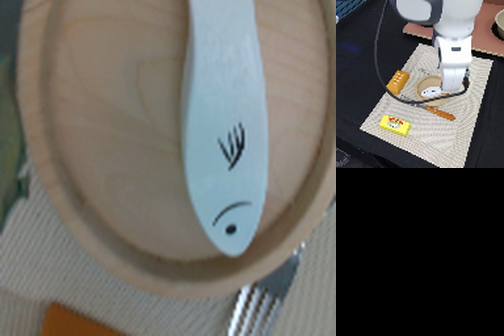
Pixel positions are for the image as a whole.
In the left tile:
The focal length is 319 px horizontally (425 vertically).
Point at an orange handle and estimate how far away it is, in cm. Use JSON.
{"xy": [79, 324], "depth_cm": 17.9}
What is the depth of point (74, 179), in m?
0.142
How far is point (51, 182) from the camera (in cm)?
13.4
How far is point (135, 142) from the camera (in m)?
0.137
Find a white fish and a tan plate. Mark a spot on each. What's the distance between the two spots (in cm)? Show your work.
White fish: pixel (226, 119), depth ≈ 12.0 cm
Tan plate: pixel (93, 145), depth ≈ 13.7 cm
Gap in the image plane ≈ 5.4 cm
Depth gap = 13.7 - 12.0 = 1.7 cm
Straight-line distance = √(gap in the image plane² + depth gap²) = √(5.4² + 1.7²) = 5.7 cm
